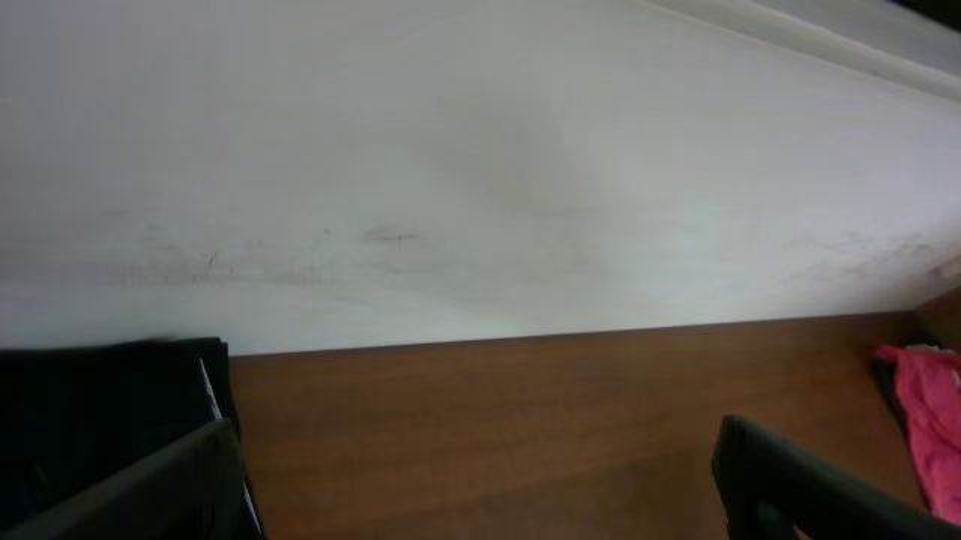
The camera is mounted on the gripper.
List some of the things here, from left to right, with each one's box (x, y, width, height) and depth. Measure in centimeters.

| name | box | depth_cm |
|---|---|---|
| black fabric | [0, 339, 240, 191] | 32.6 |
| black fabric | [871, 358, 37, 78] | 75.5 |

